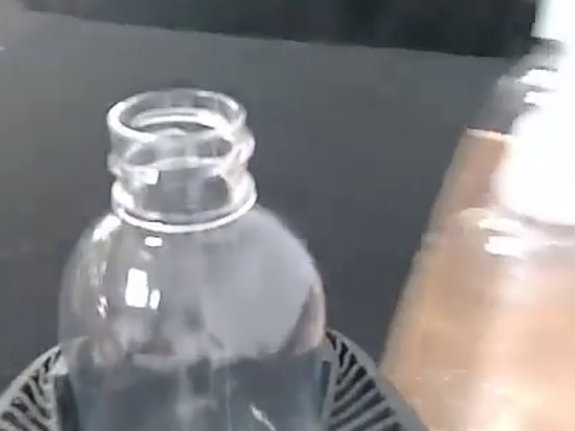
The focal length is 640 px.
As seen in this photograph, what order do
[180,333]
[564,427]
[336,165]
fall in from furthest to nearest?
[336,165] > [564,427] > [180,333]

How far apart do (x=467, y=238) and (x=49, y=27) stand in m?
0.305

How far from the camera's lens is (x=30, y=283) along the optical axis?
264mm

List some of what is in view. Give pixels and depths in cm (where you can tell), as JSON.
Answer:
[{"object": "box wall", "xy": [552, 406], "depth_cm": 23.1}, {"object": "clear open bottle", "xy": [190, 333]}]

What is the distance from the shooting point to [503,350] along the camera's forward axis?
9.81 inches

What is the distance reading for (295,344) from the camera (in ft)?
0.425

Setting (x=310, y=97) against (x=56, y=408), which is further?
(x=310, y=97)

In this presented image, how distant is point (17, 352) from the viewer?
240 mm

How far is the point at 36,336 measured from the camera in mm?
245

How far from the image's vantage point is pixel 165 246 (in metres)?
0.122

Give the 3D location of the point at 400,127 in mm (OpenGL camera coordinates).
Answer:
(56, 44, -331)

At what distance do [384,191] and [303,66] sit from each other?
0.365 feet

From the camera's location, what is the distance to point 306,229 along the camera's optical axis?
28.3cm

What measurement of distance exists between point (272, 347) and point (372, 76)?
0.263 m

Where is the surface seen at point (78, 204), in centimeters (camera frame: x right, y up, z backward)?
(-9.8, 0.6, -30.0)

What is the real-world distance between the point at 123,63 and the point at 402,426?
0.321 meters

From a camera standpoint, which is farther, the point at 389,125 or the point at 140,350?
the point at 389,125

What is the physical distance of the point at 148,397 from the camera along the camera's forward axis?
12.5 centimetres
